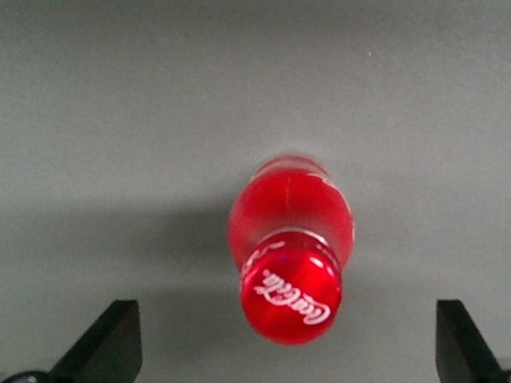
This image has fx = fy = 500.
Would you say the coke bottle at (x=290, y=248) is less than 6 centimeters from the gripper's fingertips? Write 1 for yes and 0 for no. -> 1
